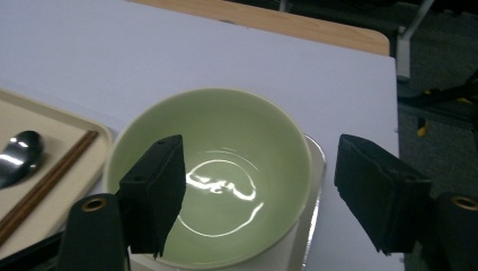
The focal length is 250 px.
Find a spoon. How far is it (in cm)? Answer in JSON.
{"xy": [21, 154], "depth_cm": 20.1}
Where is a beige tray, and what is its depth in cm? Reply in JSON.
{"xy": [25, 115], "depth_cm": 24.6}
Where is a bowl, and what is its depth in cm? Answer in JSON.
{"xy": [248, 160], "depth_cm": 20.2}
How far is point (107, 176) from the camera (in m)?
0.139
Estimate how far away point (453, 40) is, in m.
1.511
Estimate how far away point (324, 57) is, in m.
0.316
